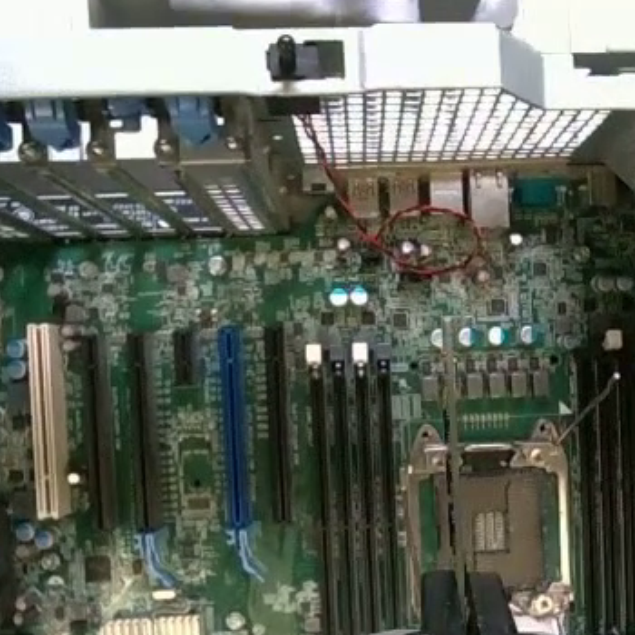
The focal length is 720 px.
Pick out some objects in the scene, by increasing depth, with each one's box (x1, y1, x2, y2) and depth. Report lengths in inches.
1. white expansion slot: [27, 325, 73, 521], 12.3 in
2. black RAM slot: [82, 336, 120, 532], 12.6 in
3. black RAM slot: [172, 328, 200, 386], 12.7 in
4. blue expansion slot: [218, 327, 252, 532], 12.7 in
5. black RAM slot: [127, 334, 165, 530], 12.7 in
6. black RAM slot: [265, 325, 292, 523], 12.9 in
7. black RAM slot: [376, 359, 403, 626], 13.1 in
8. black RAM slot: [354, 363, 390, 631], 13.2 in

